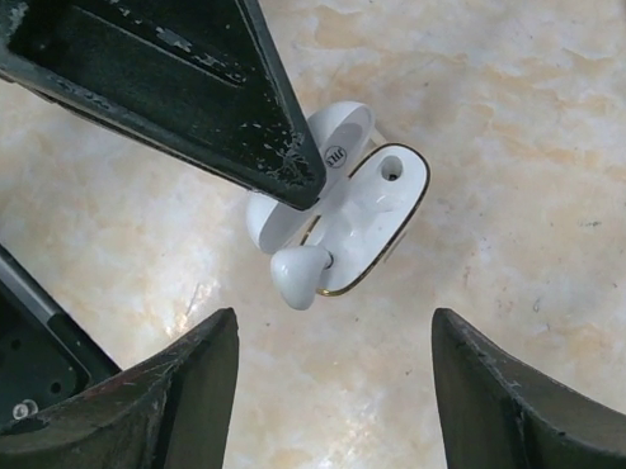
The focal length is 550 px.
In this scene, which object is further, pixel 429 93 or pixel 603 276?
pixel 429 93

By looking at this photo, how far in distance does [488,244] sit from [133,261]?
0.21 metres

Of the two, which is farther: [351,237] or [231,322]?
[351,237]

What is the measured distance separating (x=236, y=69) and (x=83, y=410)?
9.1 cm

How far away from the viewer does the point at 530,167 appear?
0.965 feet

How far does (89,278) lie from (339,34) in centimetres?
21.8

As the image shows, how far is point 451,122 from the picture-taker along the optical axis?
1.021 ft

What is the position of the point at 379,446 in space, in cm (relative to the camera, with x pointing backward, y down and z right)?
(-28.4, 11.2, 3.5)

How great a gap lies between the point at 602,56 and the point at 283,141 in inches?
9.39

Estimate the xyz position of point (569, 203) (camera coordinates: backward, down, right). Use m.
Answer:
(-0.285, -0.017, 0.137)

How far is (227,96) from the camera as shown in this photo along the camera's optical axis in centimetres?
14.3

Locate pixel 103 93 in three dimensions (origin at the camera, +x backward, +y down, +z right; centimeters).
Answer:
(-13.6, -3.4, -5.0)

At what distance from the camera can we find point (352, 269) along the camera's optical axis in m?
0.16

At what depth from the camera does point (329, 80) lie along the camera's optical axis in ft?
1.10

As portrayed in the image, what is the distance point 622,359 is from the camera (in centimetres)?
26.2

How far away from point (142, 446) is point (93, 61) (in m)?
0.10

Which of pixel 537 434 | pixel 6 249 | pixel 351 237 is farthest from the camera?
pixel 6 249

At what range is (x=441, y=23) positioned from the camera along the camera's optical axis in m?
0.33

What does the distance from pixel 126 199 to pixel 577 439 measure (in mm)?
331

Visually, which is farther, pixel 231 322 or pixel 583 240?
pixel 583 240

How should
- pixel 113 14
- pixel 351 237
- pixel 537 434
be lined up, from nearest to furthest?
pixel 537 434, pixel 113 14, pixel 351 237

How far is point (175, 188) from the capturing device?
34.9cm

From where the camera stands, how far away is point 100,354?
0.34 meters
